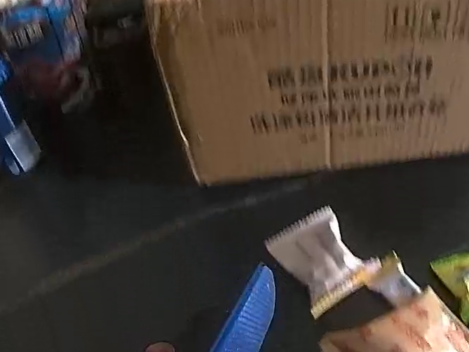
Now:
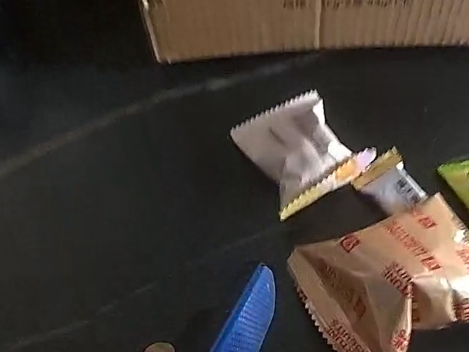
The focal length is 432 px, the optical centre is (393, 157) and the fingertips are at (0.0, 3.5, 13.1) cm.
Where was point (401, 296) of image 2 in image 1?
out of view
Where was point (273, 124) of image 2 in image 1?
[300, 239]
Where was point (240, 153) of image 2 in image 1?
[275, 262]
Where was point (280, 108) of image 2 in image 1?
[304, 224]
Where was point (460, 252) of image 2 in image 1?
[446, 333]
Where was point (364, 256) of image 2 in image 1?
[375, 340]
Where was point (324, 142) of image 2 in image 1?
[340, 255]
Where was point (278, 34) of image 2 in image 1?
[297, 161]
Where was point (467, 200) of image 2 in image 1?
[453, 289]
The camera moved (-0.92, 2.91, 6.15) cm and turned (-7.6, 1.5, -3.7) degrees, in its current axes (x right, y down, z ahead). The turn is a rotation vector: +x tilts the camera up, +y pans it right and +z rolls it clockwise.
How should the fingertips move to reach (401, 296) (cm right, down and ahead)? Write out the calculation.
Match in image 1: out of view, so can't triangulate
Estimated depth ≈ 14.1 cm
Right of the camera ≈ 0.3 cm
Down from the camera ≈ 4.7 cm
From the fingertips = (right, down, depth) - fingertips = (0.3, 4.7, 14.1) - (0.0, 3.5, 13.1) = (0.3, 1.2, 1.0) cm
If I closed now, would that point be between the fingertips? maybe
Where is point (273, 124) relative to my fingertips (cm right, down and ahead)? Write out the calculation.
Match in image 1: (300, 239)
Lens distortion: too large to triangulate
Estimated depth ≈ 21.3 cm
Right of the camera ≈ -6.1 cm
Down from the camera ≈ -1.7 cm
From the fingertips = (right, down, depth) - fingertips = (-6.1, -1.7, 21.3) - (0.0, 3.5, 13.1) = (-6.1, -5.2, 8.2) cm
If I closed now, would that point be between the fingertips? no
